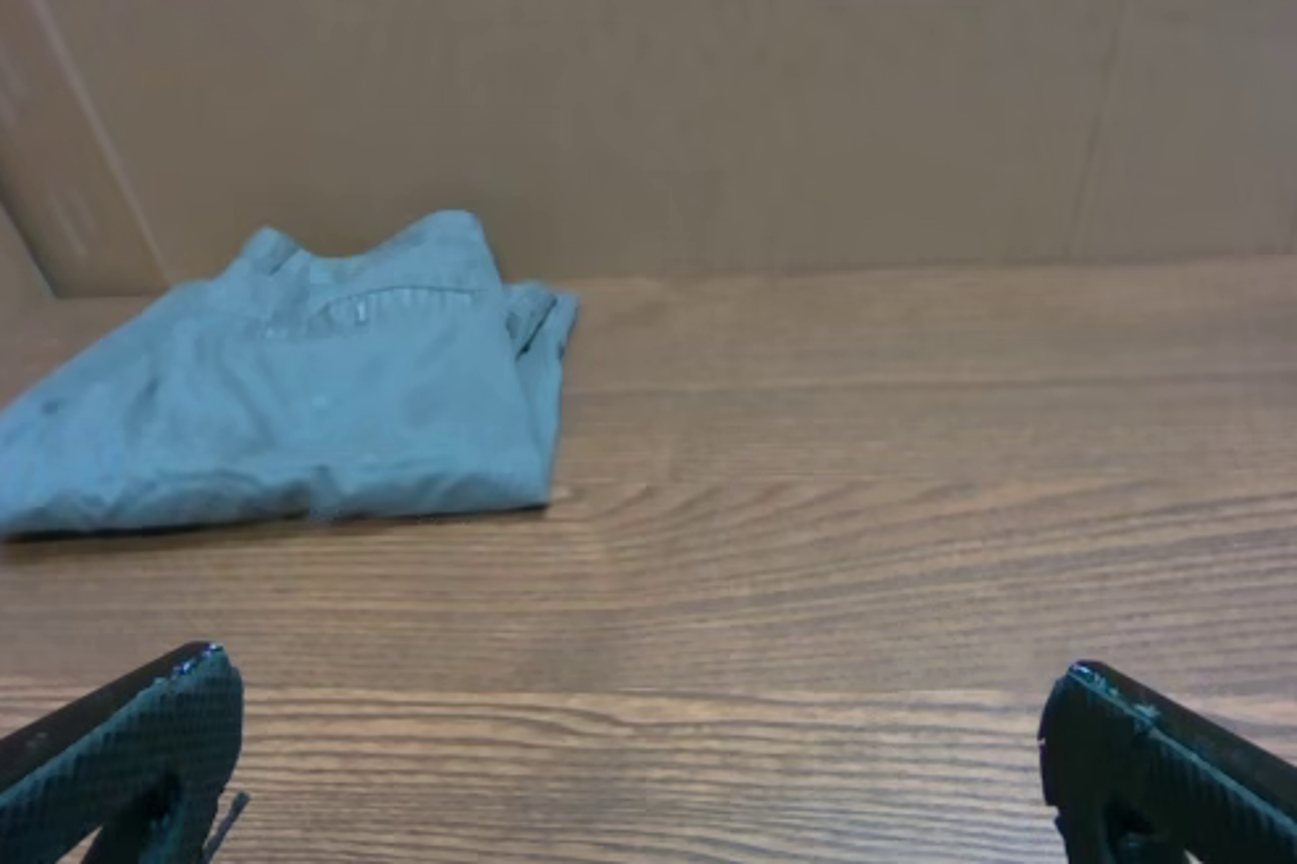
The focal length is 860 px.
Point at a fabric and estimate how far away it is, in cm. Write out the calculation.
Position in the image: (326, 389)
Edges: (38, 384), (560, 357)
Apparent size = √((560 − 38)² + (384 − 357)²) = 523 px
Actual size ≈ 27.7 cm
Depth = focal length × actual size ÷ apparent size = 860 × 27.7 ÷ 523 = 45.5 cm
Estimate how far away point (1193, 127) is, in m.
0.531
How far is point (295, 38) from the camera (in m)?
0.538
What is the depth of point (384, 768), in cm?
28.2
